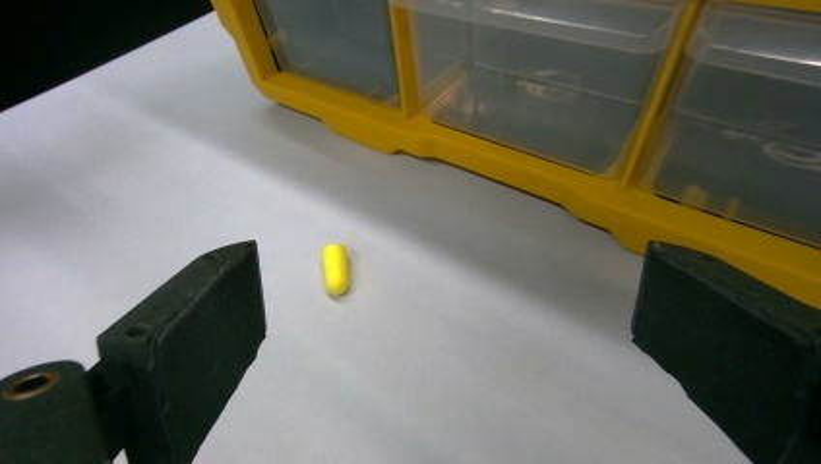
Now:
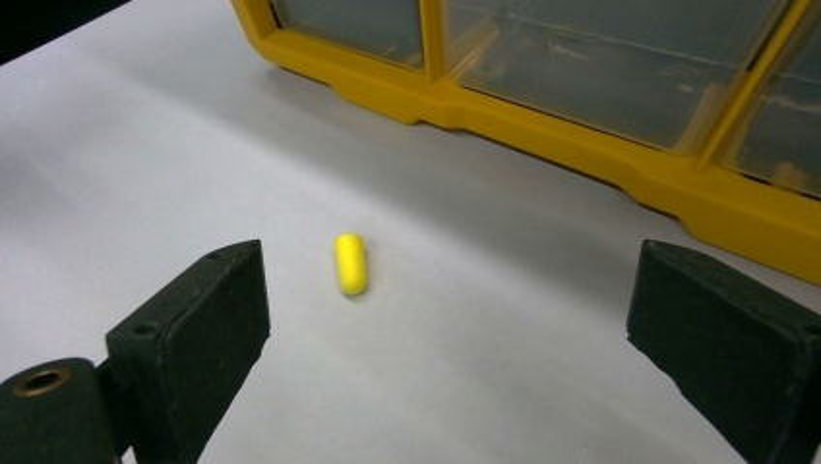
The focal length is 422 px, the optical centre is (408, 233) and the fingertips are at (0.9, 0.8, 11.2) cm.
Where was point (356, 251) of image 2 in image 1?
[340, 258]
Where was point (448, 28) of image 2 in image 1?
[420, 72]
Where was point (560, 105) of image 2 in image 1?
[515, 138]
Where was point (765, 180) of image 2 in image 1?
[675, 200]
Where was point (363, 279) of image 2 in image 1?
[346, 282]
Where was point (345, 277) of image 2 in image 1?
[330, 280]
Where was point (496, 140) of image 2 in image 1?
[462, 167]
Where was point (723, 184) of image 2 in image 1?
[642, 203]
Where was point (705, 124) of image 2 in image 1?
[626, 153]
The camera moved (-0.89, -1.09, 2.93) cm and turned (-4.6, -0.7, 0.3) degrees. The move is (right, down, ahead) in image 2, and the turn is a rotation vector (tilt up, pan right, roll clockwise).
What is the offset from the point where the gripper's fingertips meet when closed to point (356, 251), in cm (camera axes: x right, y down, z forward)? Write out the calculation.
In image 1: (340, 258)
Lens distortion: small
With the camera's turn undone = (340, 258) rotated by (4.6, 0.7, -0.3) degrees = (345, 224)
Parallax in y = 224 - 251 = -27 px
Pixels from centre = 224 - 233 = -9 px
Depth = (focal length * move down - pixels from centre * move ahead) / parallax = (422 * (-1.09) - (-9) * 2.93) / (-27) = (-459.98 - (-26.37)) / (-27) = -433.61 / (-27) = 16.1 cm
Right of the camera = (x - centre x) * depth / focal length = (356 - 408) * 16.1 / 422 = -2.0 cm
Down from the camera = (y - centre y) * depth / focal length = (251 - 233) * 16.1 / 422 = 0.7 cm
From the fingertips = (right, down, depth) - fingertips = (-2.0, 0.7, 16.1) - (0.9, 0.8, 11.2) = (-2.9, -0.1, 4.9) cm
Would closing now pinch that exact spot? no
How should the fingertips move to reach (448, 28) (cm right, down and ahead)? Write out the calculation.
In image 1: (420, 72)
Lens distortion: small
With the camera's turn undone = (420, 72) rotated by (4.6, 0.7, -0.3) degrees = (425, 32)
Parallax in x = 425 - 448 = -23 px
Pixels from centre = 425 - 408 = 17 px
Depth = (focal length * move right - pixels from centre * move ahead) / parallax = (422 * (-0.89) - 17 * 2.93) / (-23) = (-375.58 - 49.81) / (-23) = -425.39 / (-23) = 18.5 cm
Right of the camera = (x - centre x) * depth / focal length = (448 - 408) * 18.5 / 422 = 1.8 cm
Down from the camera = (y - centre y) * depth / focal length = (28 - 233) * 18.5 / 422 = -9.0 cm
From the fingertips = (right, down, depth) - fingertips = (1.8, -9.0, 18.5) - (0.9, 0.8, 11.2) = (0.9, -9.8, 7.3) cm
Would closing now pinch that exact spot? no
